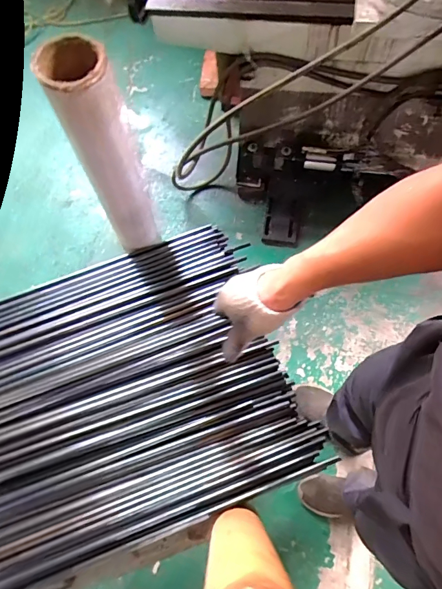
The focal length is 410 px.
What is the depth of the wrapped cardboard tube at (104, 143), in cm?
65.9
